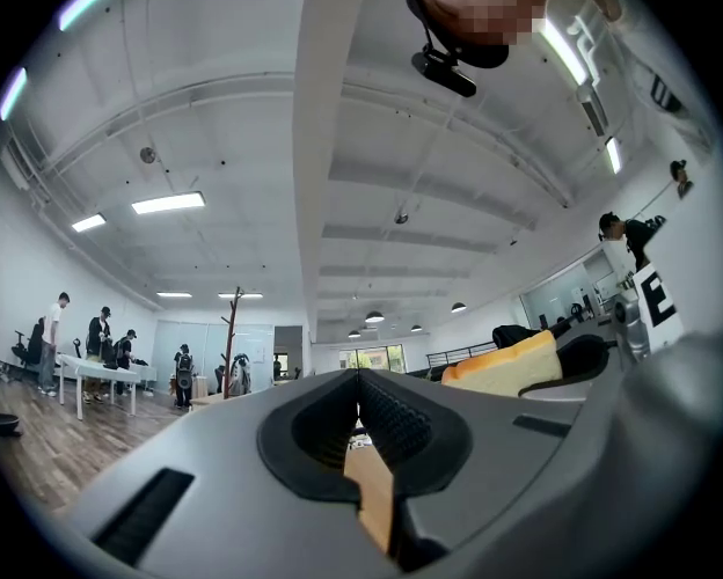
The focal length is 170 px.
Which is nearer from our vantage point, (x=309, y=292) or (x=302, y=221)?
(x=302, y=221)

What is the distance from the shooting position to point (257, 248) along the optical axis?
377.6 cm

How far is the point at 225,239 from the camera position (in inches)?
129.27

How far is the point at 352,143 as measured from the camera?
6.619 ft

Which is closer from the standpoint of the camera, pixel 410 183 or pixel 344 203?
pixel 410 183

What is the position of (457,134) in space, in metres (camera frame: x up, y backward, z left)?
(2.022, -1.676, -1.266)

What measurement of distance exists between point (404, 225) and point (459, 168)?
1653 millimetres

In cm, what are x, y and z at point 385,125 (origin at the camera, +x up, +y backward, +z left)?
(217.6, -180.2, -32.7)

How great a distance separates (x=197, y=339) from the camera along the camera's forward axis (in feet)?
13.617

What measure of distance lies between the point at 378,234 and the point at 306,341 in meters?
4.089

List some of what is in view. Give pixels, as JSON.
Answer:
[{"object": "bread", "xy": [506, 365]}]

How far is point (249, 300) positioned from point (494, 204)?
7.466 metres

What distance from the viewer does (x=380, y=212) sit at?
3411mm

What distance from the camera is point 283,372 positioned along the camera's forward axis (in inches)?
197.84

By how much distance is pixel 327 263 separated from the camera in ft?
15.748

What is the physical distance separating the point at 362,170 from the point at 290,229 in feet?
6.295

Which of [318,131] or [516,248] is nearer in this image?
[318,131]

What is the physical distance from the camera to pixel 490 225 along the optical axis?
3888 millimetres
